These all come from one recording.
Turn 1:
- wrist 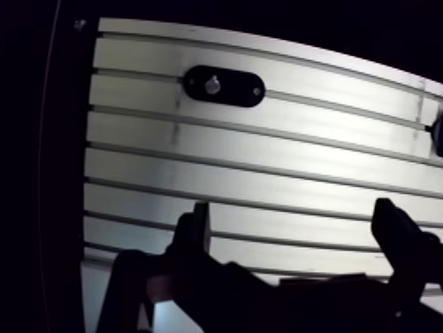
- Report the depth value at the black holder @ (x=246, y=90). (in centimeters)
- 41.9 cm
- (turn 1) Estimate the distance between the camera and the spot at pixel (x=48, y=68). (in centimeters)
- 41.7 cm
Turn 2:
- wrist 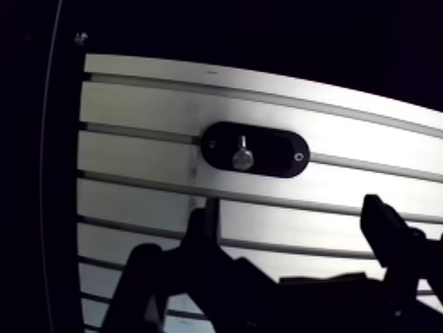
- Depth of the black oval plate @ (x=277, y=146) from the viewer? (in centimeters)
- 31.4 cm
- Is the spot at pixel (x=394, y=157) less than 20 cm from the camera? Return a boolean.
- false
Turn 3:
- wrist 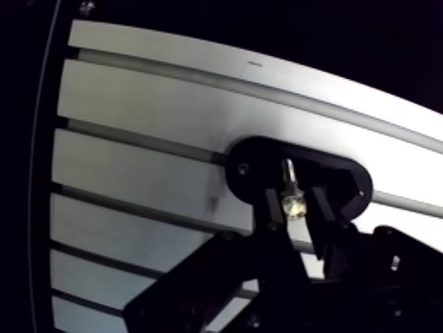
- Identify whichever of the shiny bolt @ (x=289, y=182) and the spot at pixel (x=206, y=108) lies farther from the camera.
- the spot at pixel (x=206, y=108)
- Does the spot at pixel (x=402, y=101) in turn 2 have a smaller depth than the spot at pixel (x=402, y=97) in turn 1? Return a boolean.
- true
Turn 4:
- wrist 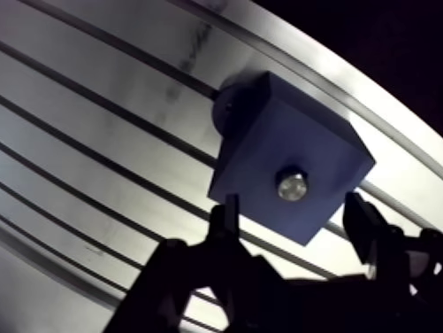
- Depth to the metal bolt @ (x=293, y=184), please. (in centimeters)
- 18.9 cm
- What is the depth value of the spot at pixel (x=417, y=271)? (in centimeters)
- 12.1 cm
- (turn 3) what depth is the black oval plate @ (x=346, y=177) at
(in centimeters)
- 21.7 cm
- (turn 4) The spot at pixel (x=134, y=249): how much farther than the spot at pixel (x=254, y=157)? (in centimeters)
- 13.9 cm
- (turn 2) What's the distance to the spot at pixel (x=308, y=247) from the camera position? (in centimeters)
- 35.1 cm
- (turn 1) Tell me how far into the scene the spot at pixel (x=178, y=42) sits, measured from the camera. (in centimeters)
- 42.2 cm
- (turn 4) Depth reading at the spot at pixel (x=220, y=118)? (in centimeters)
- 24.6 cm
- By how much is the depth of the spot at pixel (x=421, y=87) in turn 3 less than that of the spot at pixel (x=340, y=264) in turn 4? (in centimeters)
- 10.0 cm
